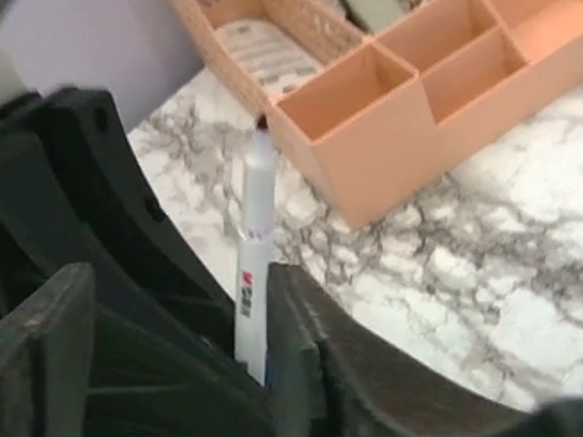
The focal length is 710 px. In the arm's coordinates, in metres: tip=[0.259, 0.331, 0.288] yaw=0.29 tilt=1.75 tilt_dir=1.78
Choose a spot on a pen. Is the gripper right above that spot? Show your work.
Pen: pixel (258, 194)
Going straight down, the gripper lands: below the picture
Offset right in the picture ~ 0.014 m
Offset up in the picture ~ 0.037 m
Picture right, in the arm's axes = (cos(yaw), sin(yaw)) = (cos(0.29), sin(0.29)) = (0.958, 0.286)
Picture up, in the arm's axes = (-sin(yaw), cos(yaw)) = (-0.286, 0.958)
Move = offset right * picture right + offset up * picture up = 0.014 * (0.958, 0.286) + 0.037 * (-0.286, 0.958) = (0.003, 0.039) m
Goal = tip + move = (0.259, 0.331) + (0.003, 0.039) = (0.262, 0.370) m
Distance to move = sqrt(0.003**2 + 0.039**2) = 0.039 m
Lined up (within 0.02 m)? 0.039 >= 0.02, so no
